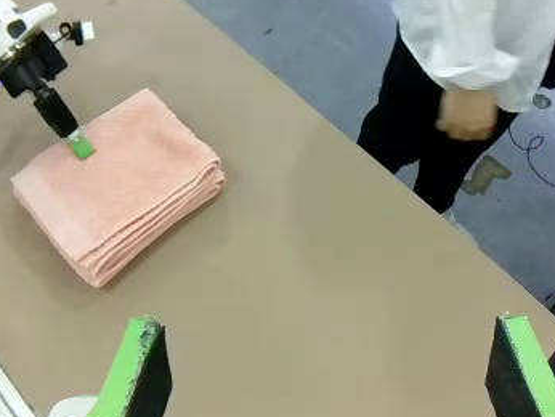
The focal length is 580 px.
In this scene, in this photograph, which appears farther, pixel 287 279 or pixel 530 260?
pixel 530 260

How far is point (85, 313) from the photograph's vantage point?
731 mm

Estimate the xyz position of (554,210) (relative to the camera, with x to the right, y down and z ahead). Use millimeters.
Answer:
(973, 16, 1886)

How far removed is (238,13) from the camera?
87.02 inches

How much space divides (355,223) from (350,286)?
9.4 centimetres

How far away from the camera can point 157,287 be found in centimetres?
75.6

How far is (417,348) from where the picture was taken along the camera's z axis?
73.7cm

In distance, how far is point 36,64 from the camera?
2.360 ft

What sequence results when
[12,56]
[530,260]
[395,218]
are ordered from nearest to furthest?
[12,56], [395,218], [530,260]

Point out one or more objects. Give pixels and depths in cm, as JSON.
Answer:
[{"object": "towel", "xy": [121, 188], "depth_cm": 76.0}]

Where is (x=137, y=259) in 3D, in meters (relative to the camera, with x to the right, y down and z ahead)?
(-0.191, 0.069, 0.772)

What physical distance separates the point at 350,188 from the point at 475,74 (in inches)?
9.60

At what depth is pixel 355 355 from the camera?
0.73 metres

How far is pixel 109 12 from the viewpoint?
0.98 m

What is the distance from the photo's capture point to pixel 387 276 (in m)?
0.78

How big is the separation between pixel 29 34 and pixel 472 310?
0.70m

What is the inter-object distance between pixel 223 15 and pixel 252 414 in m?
1.83
